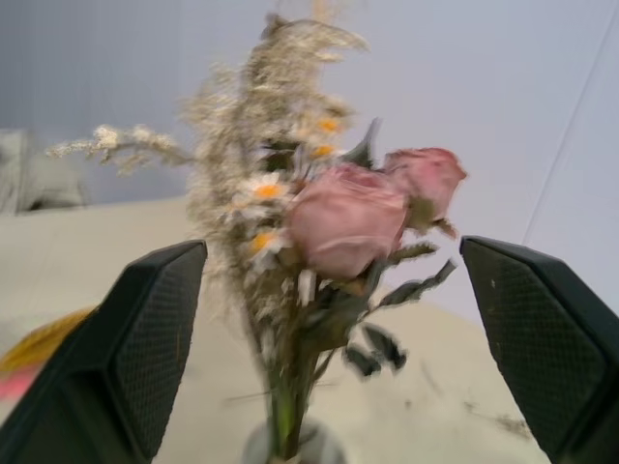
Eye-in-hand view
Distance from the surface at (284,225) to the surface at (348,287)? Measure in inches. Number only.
1.4
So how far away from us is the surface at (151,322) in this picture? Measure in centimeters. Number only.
6.7
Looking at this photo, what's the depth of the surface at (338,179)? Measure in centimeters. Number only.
14.6
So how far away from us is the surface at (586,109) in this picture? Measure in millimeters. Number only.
497
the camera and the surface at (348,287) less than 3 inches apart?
no
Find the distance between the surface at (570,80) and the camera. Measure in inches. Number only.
19.3
